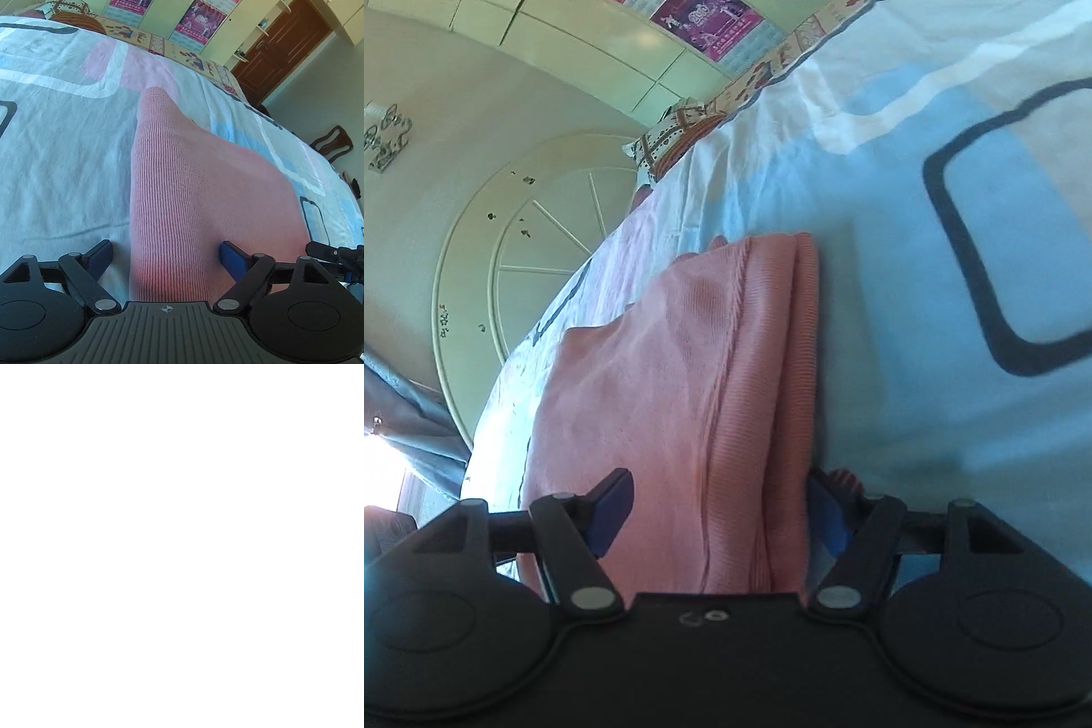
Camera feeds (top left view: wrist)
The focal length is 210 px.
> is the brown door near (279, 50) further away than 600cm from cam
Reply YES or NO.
NO
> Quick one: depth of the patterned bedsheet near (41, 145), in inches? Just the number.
6.0
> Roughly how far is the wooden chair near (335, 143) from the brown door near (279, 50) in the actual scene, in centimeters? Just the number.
155.9
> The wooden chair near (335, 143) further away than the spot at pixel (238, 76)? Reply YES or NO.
NO
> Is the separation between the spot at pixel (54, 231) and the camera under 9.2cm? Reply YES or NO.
NO
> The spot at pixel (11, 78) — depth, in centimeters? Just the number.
16.3
